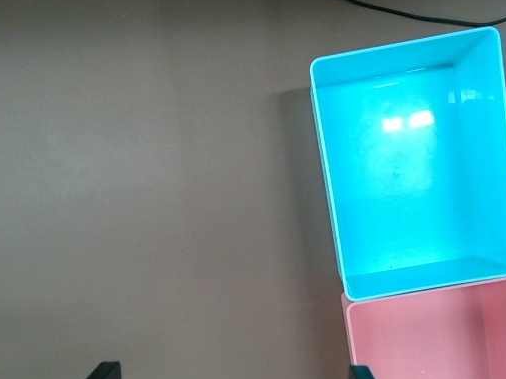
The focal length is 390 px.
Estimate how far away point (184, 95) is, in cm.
59.8
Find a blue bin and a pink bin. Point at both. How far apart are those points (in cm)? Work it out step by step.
Blue bin: at (411, 115), depth ≈ 59.3 cm
Pink bin: at (446, 351), depth ≈ 62.0 cm
Gap across the image ≈ 37.8 cm
Depth gap = 62.0 - 59.3 = 2.7 cm
Straight-line distance = √(gap across the image² + depth gap²) = √(37.8² + 2.7²) = 37.9 cm
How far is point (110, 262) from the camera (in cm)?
62.2
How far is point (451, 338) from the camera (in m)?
0.618
